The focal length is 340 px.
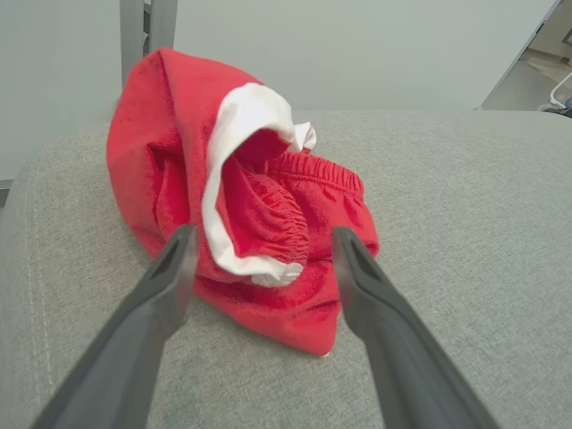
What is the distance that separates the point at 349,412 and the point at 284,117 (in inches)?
5.35

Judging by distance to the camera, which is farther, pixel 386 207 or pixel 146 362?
pixel 386 207

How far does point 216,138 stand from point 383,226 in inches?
6.58

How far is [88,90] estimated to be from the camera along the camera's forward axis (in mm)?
485

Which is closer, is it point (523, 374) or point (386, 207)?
point (523, 374)

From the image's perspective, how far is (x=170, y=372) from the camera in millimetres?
154

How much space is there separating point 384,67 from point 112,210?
703 millimetres

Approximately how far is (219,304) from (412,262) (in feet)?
0.451

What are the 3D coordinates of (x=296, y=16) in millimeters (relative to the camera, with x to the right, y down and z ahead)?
(18, -337, 565)

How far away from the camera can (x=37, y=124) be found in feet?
1.570

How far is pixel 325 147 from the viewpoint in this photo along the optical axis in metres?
0.315

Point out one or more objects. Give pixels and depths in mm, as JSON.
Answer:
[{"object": "seat", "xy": [499, 269], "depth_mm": 254}]

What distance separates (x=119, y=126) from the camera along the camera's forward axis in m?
0.175

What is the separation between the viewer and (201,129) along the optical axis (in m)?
0.125

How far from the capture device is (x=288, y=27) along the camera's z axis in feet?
1.884

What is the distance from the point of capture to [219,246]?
0.435ft

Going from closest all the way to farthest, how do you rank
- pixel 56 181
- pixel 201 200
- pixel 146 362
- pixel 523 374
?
pixel 146 362, pixel 201 200, pixel 523 374, pixel 56 181

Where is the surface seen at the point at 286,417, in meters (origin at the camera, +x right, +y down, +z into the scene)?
(0.000, 0.090, 0.150)
